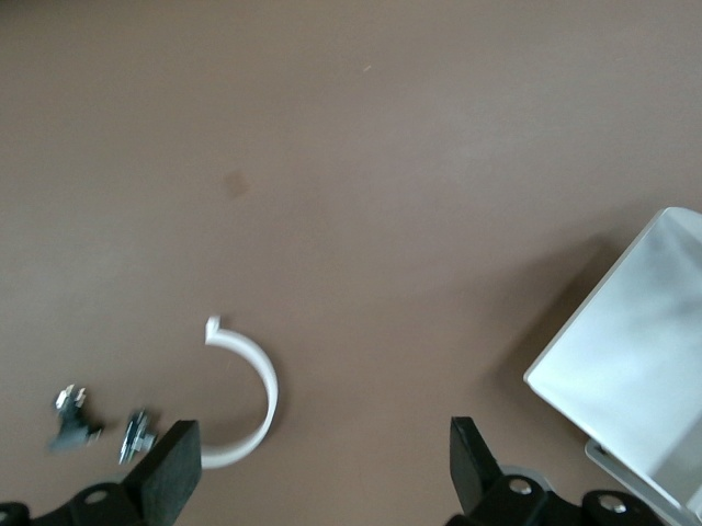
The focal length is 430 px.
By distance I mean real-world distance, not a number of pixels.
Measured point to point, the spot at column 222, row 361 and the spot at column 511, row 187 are 0.418 m apart.
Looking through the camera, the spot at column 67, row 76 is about 0.487 m away.
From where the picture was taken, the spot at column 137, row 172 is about 0.500 m away.
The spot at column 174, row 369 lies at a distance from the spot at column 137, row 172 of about 0.242 m.
